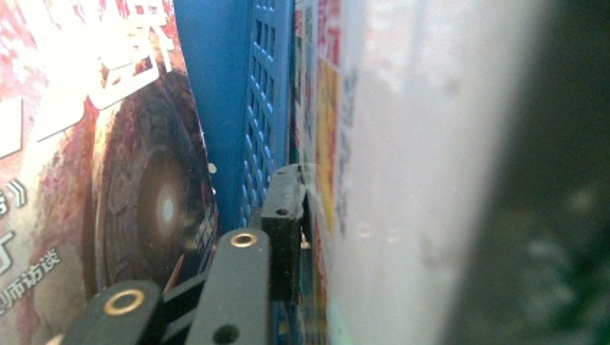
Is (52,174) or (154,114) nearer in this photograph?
(52,174)

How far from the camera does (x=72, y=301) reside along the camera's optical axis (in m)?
0.08

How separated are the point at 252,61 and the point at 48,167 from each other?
12.6 centimetres

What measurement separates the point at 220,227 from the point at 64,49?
0.16 m

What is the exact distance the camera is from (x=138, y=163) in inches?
4.21

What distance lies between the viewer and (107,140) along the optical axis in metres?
0.09

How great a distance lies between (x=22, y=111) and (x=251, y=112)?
122mm

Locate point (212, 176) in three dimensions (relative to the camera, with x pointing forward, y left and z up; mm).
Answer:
(223, 66, -3)

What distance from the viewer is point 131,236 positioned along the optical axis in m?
0.10

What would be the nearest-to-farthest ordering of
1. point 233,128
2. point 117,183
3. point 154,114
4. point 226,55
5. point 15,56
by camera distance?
point 15,56 → point 117,183 → point 154,114 → point 226,55 → point 233,128

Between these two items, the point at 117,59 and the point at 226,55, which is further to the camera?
the point at 226,55

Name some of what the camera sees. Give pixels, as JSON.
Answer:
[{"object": "blue perforated divider", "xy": [255, 108]}]

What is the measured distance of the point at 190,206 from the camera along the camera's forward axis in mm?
158

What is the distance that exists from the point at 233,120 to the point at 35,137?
14.3cm

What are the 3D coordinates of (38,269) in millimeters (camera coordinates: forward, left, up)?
(66, 57, -21)

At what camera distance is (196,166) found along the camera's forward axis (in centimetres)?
17.2

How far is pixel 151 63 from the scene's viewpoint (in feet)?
0.41

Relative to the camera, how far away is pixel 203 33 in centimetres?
17.7
